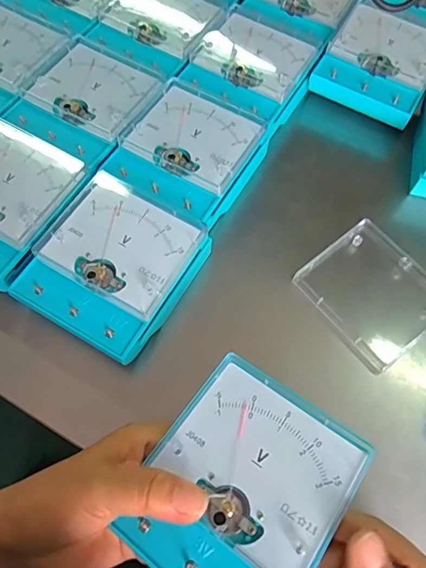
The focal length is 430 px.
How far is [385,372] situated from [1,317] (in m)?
0.297

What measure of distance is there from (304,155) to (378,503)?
0.287 metres

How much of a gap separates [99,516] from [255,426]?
0.304 feet

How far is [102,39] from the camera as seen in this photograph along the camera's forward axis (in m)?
0.407

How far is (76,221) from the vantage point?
324 millimetres

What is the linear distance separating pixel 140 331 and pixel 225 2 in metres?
0.350

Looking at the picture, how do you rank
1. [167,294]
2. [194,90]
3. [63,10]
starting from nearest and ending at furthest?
[167,294]
[194,90]
[63,10]

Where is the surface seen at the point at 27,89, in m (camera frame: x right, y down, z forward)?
(-0.159, -0.167, 0.373)

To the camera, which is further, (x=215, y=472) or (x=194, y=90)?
(x=194, y=90)

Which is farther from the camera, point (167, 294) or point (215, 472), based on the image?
point (167, 294)

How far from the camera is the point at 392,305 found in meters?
0.345

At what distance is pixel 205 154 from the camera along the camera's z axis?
35.3 centimetres

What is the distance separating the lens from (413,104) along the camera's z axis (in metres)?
0.387

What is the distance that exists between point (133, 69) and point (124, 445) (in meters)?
0.318

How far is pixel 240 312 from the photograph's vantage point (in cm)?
33.6

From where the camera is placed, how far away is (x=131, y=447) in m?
0.245

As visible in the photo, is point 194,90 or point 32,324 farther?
point 194,90

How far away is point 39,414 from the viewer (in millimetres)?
340

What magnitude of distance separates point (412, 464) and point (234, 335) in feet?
0.491

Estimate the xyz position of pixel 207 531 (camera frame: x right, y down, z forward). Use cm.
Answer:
(-0.3, 12.7, 22.3)

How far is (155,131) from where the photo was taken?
1.185 ft

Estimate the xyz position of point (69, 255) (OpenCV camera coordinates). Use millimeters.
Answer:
(-104, -21, 312)

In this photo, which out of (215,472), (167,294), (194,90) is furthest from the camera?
(194,90)
